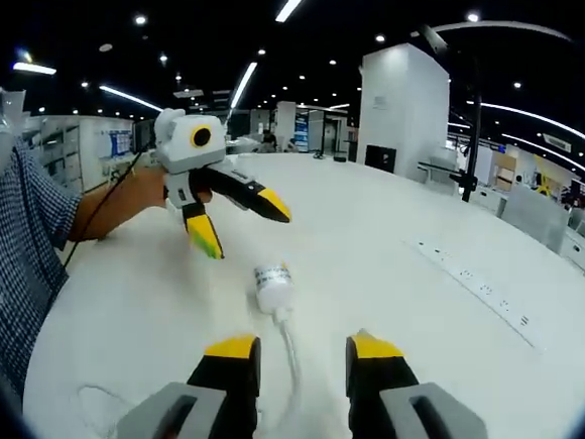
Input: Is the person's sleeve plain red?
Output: No, it's dark and checked.
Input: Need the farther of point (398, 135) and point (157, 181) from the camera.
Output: point (398, 135)
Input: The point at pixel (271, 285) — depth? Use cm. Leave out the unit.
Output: 18.2
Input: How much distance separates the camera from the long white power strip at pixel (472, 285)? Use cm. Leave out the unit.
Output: 21.5
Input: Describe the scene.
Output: A large white table fills the foreground of a spacious indoor room with a dark ceiling and bright strip lights. A person in a checked shirt holds a gripper with yellow-tipped fingers near a small white cylindrical object with a cable. Another gripper's yellow-tipped fingers show at the bottom, and a power strip lies to the right.
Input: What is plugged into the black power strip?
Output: The power strip is white, not black, and nothing appears to be plugged into it.
